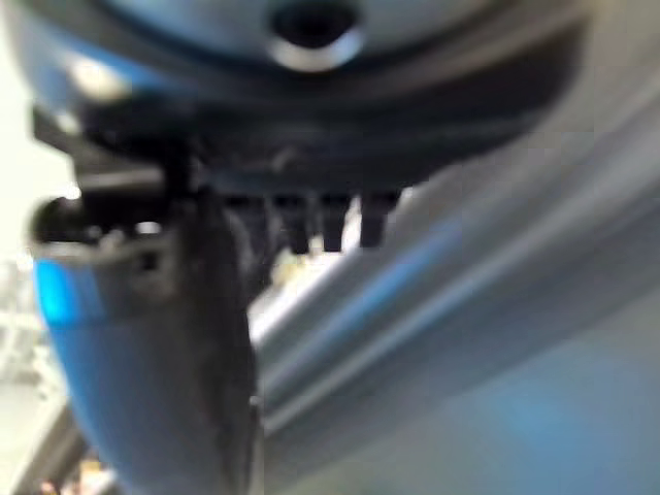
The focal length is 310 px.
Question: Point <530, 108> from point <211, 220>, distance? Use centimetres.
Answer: 6.1 cm.

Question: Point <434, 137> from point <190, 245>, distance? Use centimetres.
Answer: 4.9 cm.

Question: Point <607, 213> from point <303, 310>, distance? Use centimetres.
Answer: 19.1 cm.

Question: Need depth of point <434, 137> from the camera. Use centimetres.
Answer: 5.5 cm.

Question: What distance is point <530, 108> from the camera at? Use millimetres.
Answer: 51 mm.

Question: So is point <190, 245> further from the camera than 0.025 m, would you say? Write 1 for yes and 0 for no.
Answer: 1

